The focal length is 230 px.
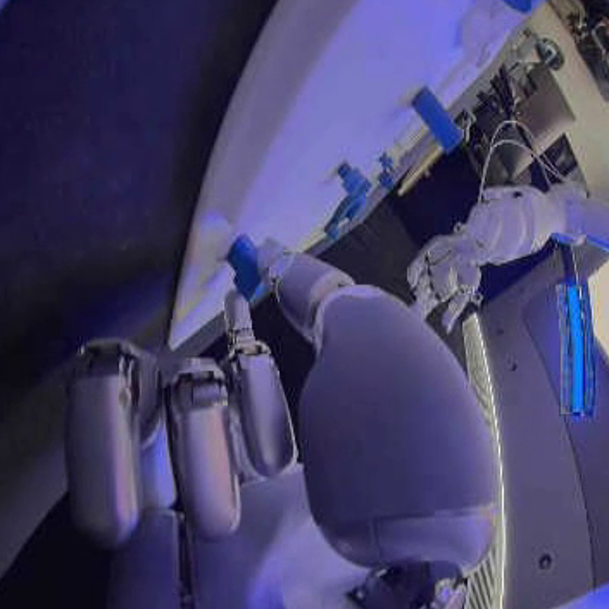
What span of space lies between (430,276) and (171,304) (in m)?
0.404

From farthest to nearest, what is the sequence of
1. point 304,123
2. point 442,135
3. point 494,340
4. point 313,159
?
point 494,340
point 442,135
point 313,159
point 304,123

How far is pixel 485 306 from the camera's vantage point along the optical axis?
2.336 metres

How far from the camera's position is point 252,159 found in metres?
0.066

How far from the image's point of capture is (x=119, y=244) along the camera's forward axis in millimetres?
64

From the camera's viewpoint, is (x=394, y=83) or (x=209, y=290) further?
(x=209, y=290)

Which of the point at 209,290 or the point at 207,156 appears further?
the point at 209,290

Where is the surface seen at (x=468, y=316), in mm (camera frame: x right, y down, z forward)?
(1912, 69, 2352)

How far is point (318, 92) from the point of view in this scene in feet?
0.186

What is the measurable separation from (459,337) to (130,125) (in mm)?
2736

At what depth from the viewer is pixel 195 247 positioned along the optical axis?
90mm

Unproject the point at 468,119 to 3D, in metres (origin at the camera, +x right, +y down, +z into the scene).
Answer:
(0.877, -0.829, 0.958)

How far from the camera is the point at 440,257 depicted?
0.375m

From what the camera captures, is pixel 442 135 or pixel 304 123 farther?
pixel 442 135

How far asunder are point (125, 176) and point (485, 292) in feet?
10.081

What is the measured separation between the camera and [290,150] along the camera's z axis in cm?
7.3

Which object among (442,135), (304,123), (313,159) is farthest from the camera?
(442,135)

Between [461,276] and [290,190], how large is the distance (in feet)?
1.181

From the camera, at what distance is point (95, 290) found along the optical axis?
65 millimetres

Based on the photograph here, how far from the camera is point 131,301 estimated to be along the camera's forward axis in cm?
9.1

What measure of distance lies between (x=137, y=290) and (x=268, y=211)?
0.219 ft

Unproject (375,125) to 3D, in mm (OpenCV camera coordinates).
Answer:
(40, -83, 118)

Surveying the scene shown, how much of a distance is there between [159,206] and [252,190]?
0.108 feet
